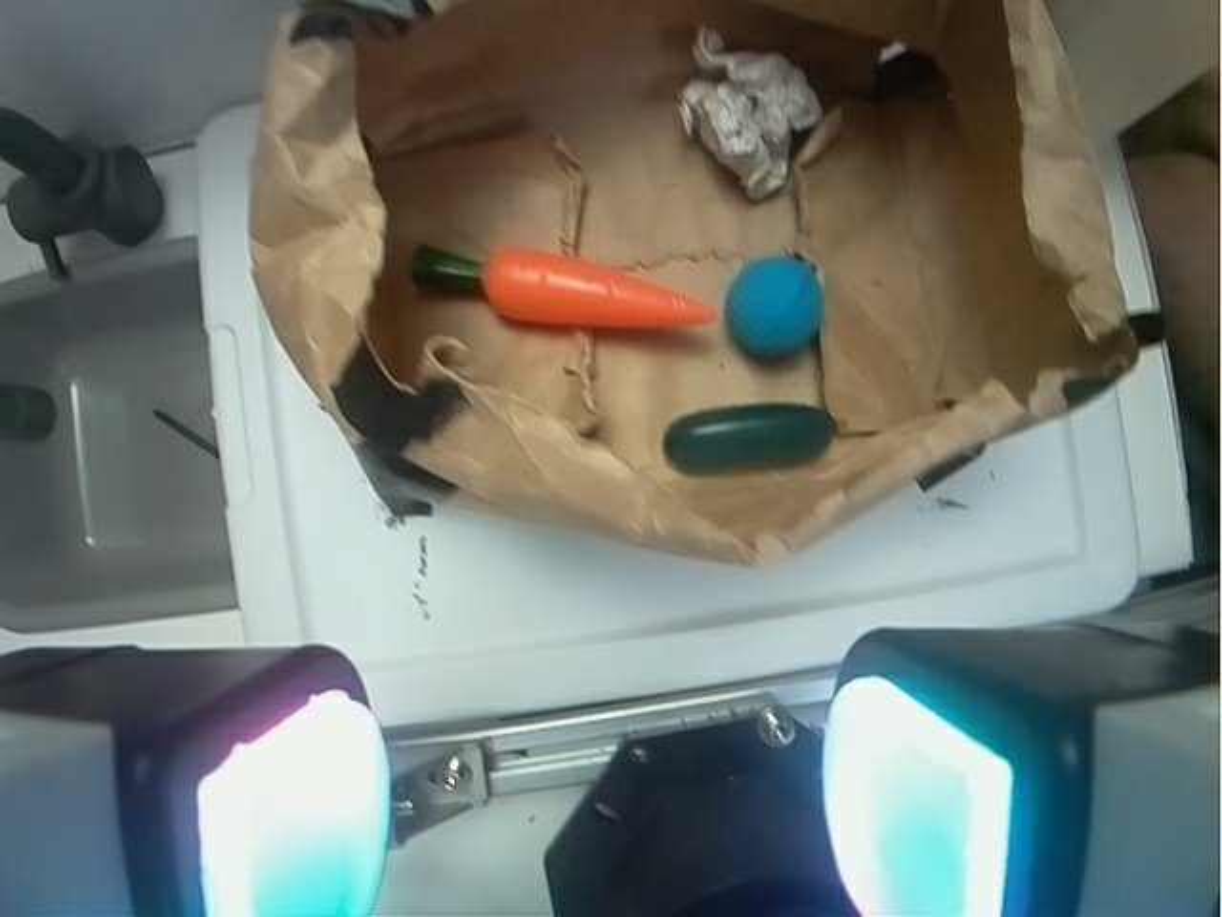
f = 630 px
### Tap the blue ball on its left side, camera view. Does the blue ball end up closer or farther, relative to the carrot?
farther

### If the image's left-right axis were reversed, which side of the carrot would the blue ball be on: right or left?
left

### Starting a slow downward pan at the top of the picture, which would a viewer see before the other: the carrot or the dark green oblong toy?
the carrot

